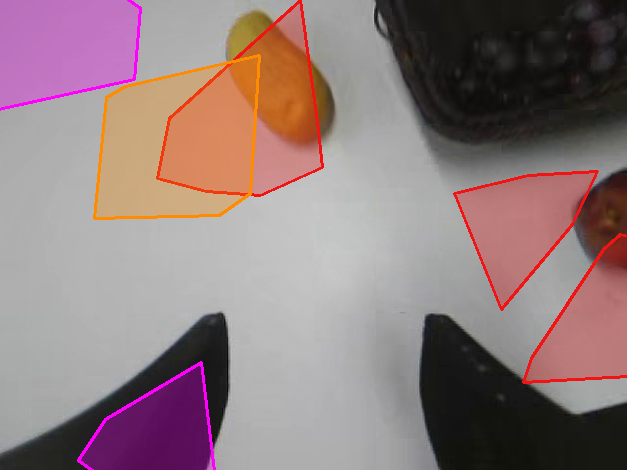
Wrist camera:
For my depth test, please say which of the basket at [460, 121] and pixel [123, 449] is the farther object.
The basket at [460, 121] is more distant.
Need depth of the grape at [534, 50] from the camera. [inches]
It's 14.4 in away.
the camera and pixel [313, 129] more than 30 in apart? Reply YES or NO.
NO.
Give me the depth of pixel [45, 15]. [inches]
I'd say 18.4 in.
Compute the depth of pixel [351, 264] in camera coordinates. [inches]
About 15.2 in from the camera.
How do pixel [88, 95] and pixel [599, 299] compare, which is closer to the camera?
Looks like pixel [599, 299].
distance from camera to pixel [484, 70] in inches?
14.6 in from the camera.
